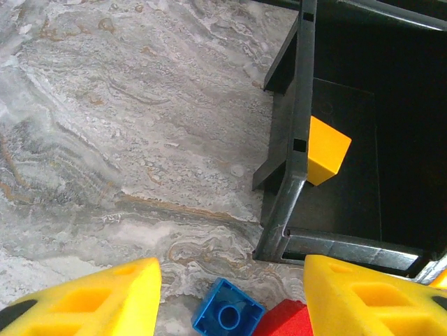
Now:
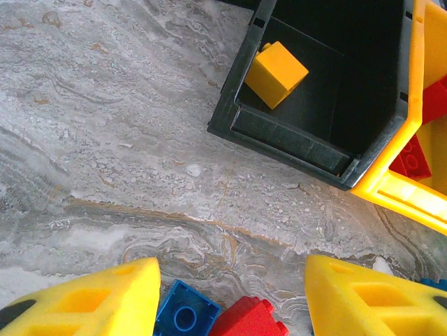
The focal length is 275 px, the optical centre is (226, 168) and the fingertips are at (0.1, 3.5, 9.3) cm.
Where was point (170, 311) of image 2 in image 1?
[214, 309]
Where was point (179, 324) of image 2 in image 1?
[223, 322]
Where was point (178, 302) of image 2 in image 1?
[222, 300]
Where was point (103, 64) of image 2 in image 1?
[152, 67]
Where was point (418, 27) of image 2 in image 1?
out of view
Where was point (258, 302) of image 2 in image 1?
[301, 306]
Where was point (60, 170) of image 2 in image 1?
[112, 167]
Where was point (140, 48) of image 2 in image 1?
[187, 50]
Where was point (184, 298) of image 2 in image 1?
[228, 297]
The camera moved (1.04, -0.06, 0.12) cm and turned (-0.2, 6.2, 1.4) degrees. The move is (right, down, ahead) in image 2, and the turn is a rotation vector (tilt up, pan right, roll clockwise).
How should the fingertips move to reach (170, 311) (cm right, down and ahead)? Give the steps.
Same point in image 1: (214, 309)
Lens distortion: small
Without the rotation = (214, 309) rotated by (0.2, -6.2, -1.4) degrees = (187, 310)
Disparity in x = 187 − 170 = 17 px
Pixels from centre = 187 − 226 = -39 px
Depth = (focal length × move right − pixels from centre × move ahead) ÷ disparity = (275 × 1.04 − (-39) × 0.12) ÷ 17 = (286 − (-4.68)) ÷ 17 = 290.68 ÷ 17 = 17.1 cm
Right of the camera = (x − centre x) × depth ÷ focal length = (170 − 226) × 17.1 ÷ 275 = -3.5 cm
Down from the camera = (y − centre y) × depth ÷ focal length = (311 − 168) × 17.1 ÷ 275 = 8.9 cm
From the fingertips = (right, down, depth) − fingertips = (-3.5, 8.9, 17.1) − (0.1, 3.5, 9.3) = (-3.6, 5.4, 7.8) cm
Between the fingers? no
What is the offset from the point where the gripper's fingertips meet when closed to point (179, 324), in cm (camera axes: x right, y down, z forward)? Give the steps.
Same point in image 1: (223, 322)
Lens distortion: small
Without the rotation = (223, 322) rotated by (0.2, -6.2, -1.4) degrees = (197, 322)
Disparity in x = 197 − 179 = 18 px
Pixels from centre = 197 − 226 = -29 px
Depth = (focal length × move right − pixels from centre × move ahead) ÷ disparity = (275 × 1.04 − (-29) × 0.12) ÷ 18 = (286 − (-3.48)) ÷ 18 = 289.48 ÷ 18 = 16.1 cm
Right of the camera = (x − centre x) × depth ÷ focal length = (179 − 226) × 16.1 ÷ 275 = -2.8 cm
Down from the camera = (y − centre y) × depth ÷ focal length = (324 − 168) × 16.1 ÷ 275 = 9.1 cm
From the fingertips = (right, down, depth) − fingertips = (-2.8, 9.1, 16.1) − (0.1, 3.5, 9.3) = (-2.9, 5.6, 6.8) cm
Between the fingers? no
